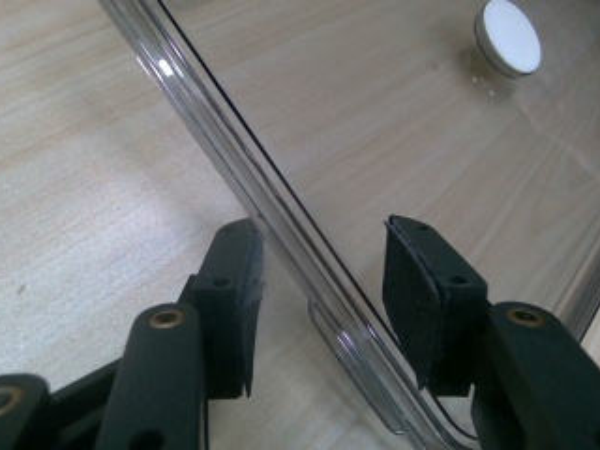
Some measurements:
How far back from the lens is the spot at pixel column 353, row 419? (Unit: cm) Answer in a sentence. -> The spot at pixel column 353, row 419 sits 9.6 cm from the camera.
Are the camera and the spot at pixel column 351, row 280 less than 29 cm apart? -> Yes
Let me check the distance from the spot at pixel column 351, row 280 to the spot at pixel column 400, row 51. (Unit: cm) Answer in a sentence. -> Between the spot at pixel column 351, row 280 and the spot at pixel column 400, row 51, the distance is 11.6 cm.
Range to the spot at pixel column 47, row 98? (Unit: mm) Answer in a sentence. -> The estimated depth of the spot at pixel column 47, row 98 from the camera is 114 mm.
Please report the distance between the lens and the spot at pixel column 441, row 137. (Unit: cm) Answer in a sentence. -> Seen from the camera, the spot at pixel column 441, row 137 lies at a depth of 17.2 cm.
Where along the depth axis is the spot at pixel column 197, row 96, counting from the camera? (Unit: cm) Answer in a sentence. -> The distance between the lens and the spot at pixel column 197, row 96 is 11.9 cm.
